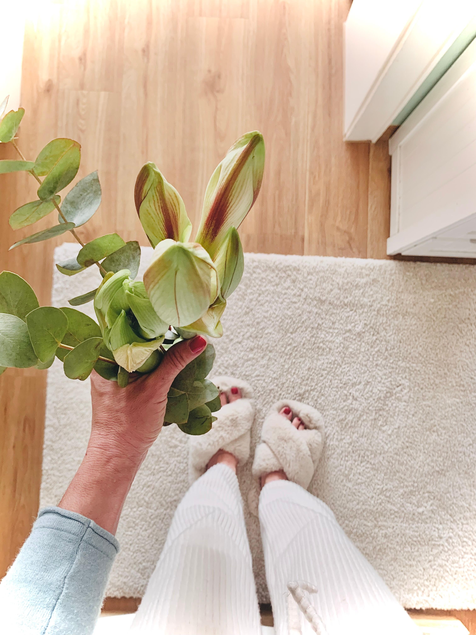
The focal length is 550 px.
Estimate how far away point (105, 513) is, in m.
0.608
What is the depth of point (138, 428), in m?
0.592
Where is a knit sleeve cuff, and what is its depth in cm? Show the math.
Position in the image: (78, 529)
Opposite edges: (39, 512), (119, 547)
Apparent size = √((119 − 39)² + (547 − 512)²) = 87 px
Actual size ≈ 9.3 cm
Distance from the camera = focal length × actual size / apparent size = 550 × 9.3 / 87 = 58.8 cm
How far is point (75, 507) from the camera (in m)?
0.597
